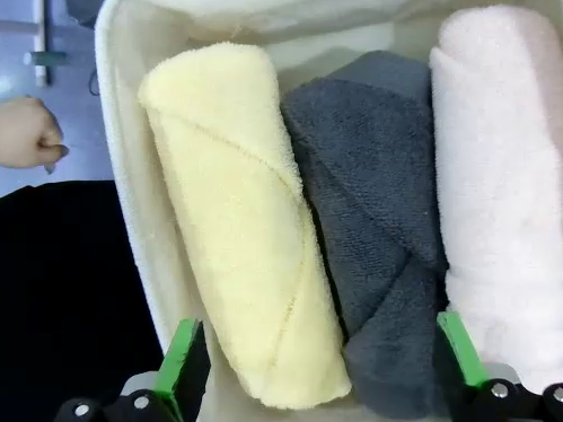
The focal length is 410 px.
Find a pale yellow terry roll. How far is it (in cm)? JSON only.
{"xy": [210, 99], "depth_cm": 17.8}
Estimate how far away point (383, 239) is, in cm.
20.1
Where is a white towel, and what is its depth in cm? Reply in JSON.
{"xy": [507, 116], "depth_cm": 15.2}
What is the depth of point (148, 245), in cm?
19.7
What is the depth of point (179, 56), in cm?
17.3
